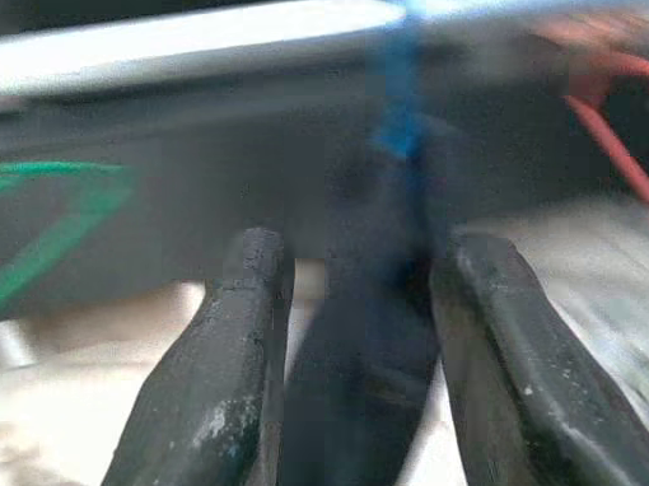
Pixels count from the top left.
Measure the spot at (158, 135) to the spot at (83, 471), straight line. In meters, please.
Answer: I'd say 0.618 m.
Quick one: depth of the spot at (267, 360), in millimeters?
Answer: The depth is 66 mm.
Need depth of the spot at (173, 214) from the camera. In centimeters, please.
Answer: About 87.8 cm.
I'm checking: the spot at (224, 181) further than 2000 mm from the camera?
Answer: nope
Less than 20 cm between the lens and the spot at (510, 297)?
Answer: yep
